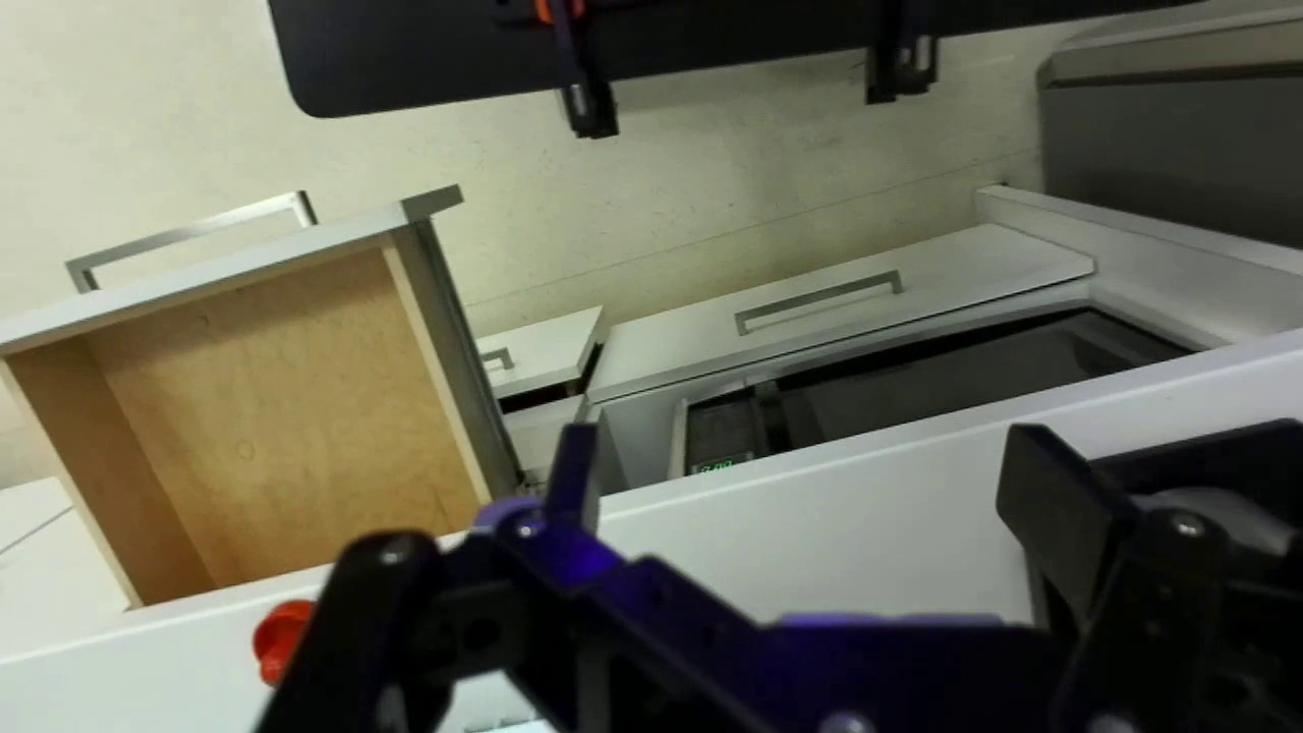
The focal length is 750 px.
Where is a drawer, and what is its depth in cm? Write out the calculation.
Pixel: (983, 263)
Endpoints: (598, 364), (1054, 245)
Span in pixels = √((1054 − 598)² + (364 − 245)²) = 471 px
True span ≈ 69.9 cm
Distance = focal length × true span ÷ span in pixels = 750 × 69.9 ÷ 471 = 111.3 cm
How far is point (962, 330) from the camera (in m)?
0.962
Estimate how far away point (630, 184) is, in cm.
141.0
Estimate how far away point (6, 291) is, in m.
1.499
